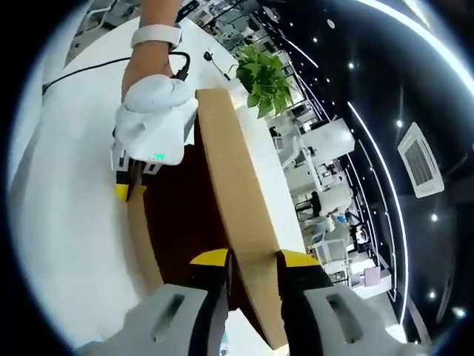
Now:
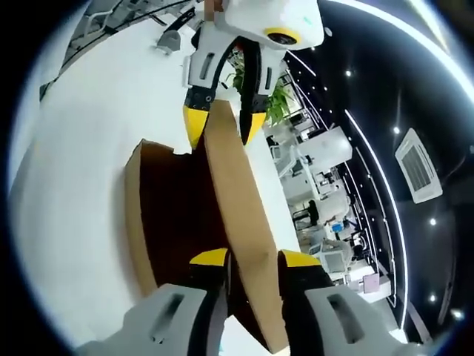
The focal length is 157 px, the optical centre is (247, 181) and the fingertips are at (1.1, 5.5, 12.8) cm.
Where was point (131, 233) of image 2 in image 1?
[135, 229]
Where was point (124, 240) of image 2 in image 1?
[128, 234]
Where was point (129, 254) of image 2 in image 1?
[134, 248]
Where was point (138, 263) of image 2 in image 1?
[143, 256]
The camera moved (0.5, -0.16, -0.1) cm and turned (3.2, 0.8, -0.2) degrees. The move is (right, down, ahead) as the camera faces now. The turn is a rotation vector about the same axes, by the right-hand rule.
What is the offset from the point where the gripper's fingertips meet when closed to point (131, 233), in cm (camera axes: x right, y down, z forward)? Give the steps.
Match in image 1: (135, 229)
Lens distortion: too large to triangulate
Depth by eye ≈ 18.2 cm
Right of the camera ≈ -17.8 cm
Down from the camera ≈ 8.0 cm
Offset = (right, down, depth) − fingertips = (-17.8, 8.0, 18.2) − (1.1, 5.5, 12.8) = (-18.9, 2.5, 5.4) cm
Would closing now pinch that exact spot? no
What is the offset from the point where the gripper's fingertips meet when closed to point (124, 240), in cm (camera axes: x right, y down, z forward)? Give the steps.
Match in image 1: (128, 234)
Lens distortion: too large to triangulate
Depth by eye ≈ 18.4 cm
Right of the camera ≈ -20.1 cm
Down from the camera ≈ 9.7 cm
Offset = (right, down, depth) − fingertips = (-20.1, 9.7, 18.4) − (1.1, 5.5, 12.8) = (-21.2, 4.2, 5.6) cm
Would closing now pinch that exact spot? no
